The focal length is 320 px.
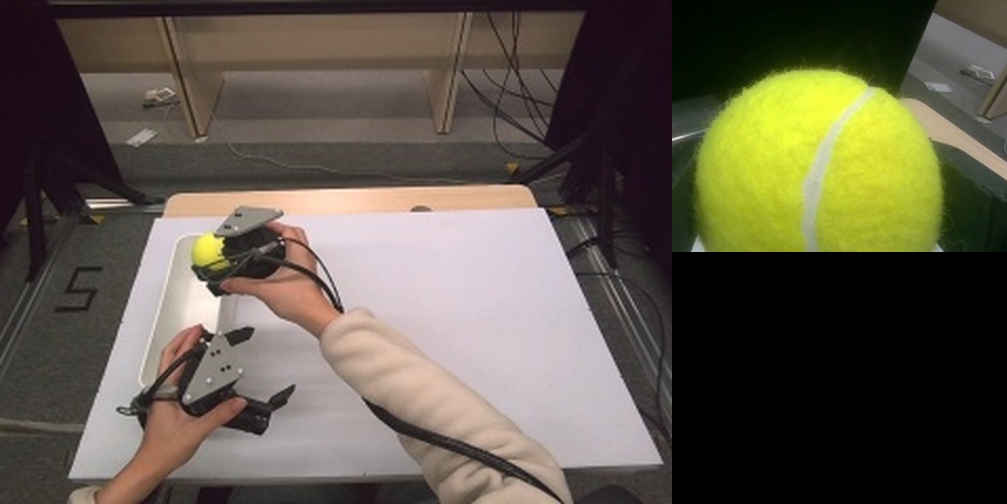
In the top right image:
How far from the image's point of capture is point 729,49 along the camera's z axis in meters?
1.155

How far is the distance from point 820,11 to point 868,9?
0.195m

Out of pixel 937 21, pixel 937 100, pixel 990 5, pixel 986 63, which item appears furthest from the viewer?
pixel 937 21

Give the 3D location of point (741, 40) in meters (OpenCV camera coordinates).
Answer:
(-0.366, -0.321, 1.156)

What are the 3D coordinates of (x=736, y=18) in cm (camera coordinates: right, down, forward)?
(-35.9, -37.9, 108.5)

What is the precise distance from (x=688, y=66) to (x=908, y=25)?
0.831 metres

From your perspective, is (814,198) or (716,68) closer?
(814,198)

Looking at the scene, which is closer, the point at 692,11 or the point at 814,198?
the point at 814,198

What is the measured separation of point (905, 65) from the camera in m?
1.357

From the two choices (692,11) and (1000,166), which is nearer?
(1000,166)

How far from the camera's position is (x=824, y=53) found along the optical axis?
142.4 centimetres

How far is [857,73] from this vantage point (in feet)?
4.983

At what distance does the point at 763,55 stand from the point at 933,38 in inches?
58.29

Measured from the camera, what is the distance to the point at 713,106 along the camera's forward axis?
1.379 m

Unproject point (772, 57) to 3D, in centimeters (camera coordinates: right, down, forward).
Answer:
(-27.8, -28.0, 129.2)

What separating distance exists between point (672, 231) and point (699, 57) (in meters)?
1.179

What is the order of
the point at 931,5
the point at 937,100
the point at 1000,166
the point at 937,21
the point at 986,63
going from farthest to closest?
the point at 937,21 > the point at 986,63 > the point at 937,100 > the point at 931,5 > the point at 1000,166

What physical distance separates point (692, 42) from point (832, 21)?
1.849 ft

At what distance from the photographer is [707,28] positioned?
1049 mm

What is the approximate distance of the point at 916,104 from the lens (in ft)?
1.630

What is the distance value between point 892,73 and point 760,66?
1.828ft

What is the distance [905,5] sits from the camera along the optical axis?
48.10 inches

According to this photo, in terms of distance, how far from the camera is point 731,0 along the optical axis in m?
1.028
